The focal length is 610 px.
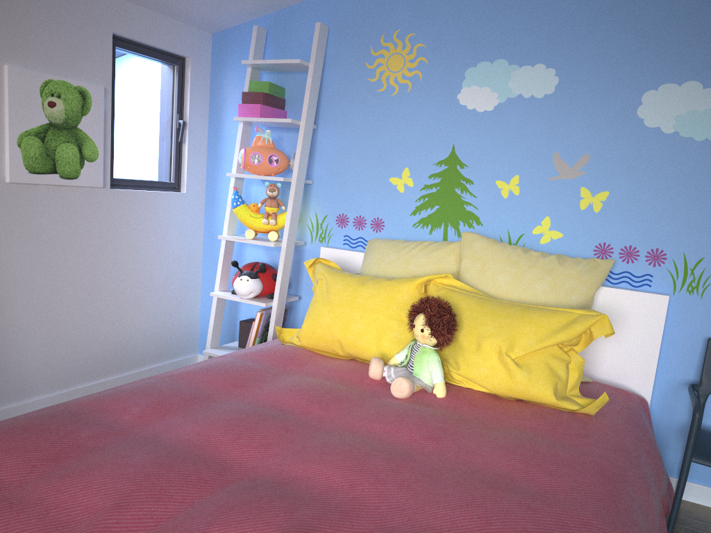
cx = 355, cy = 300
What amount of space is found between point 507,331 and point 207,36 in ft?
7.64

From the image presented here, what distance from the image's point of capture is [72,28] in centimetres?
256

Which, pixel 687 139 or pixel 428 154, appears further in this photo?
pixel 428 154

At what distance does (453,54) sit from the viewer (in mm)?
2686

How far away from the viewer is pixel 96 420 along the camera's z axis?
5.18ft

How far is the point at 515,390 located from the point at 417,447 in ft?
1.74

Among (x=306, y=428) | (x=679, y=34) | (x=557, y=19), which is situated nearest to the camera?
(x=306, y=428)

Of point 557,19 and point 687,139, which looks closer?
point 687,139

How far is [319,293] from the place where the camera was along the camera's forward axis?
2.42 meters

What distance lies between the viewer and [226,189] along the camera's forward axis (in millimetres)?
3353

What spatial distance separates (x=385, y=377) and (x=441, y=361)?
0.70 feet

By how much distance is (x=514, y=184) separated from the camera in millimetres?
2627

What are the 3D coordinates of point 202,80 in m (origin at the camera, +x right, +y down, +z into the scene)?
(-0.81, -1.17, 3.27)

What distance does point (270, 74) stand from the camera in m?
3.13

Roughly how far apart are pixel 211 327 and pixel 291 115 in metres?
1.14

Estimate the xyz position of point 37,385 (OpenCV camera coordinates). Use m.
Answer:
(-1.39, 0.37, 2.69)

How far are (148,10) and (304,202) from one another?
3.76ft

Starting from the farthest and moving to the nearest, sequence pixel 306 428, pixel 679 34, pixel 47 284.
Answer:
pixel 47 284 > pixel 679 34 > pixel 306 428

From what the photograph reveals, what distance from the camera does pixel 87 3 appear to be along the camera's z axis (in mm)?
2603

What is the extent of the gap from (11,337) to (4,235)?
0.42 meters

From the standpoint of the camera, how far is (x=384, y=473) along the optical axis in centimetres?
140

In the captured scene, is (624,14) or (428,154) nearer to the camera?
(624,14)

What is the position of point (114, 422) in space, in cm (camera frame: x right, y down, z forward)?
(-62, 31, 158)
